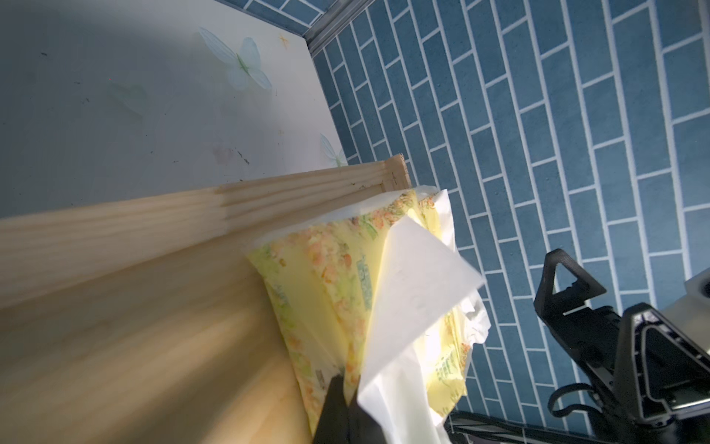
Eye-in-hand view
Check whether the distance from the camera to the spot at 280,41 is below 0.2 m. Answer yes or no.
no
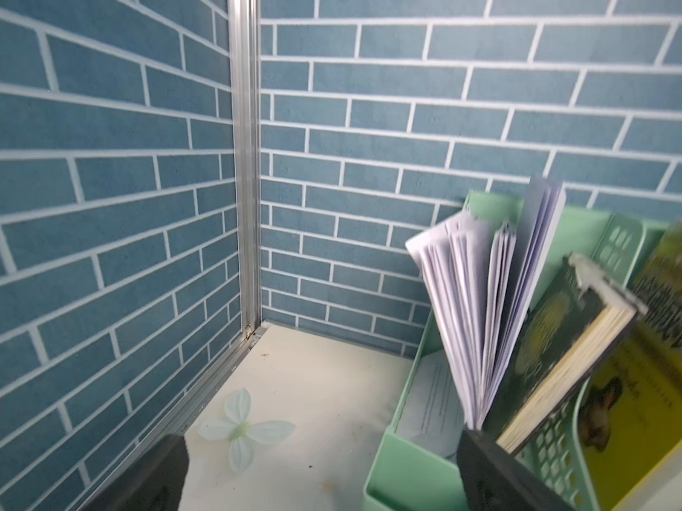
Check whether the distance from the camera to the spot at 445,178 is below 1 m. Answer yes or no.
yes
